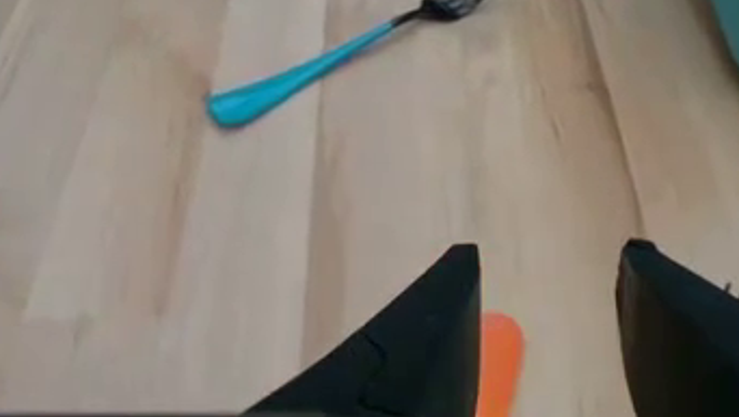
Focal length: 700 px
point 711,385 camera range	70mm
depth reading for point 660,191	296mm
point 100,340 or point 340,87 nearer camera	Point 100,340
point 119,191 depth value	290mm
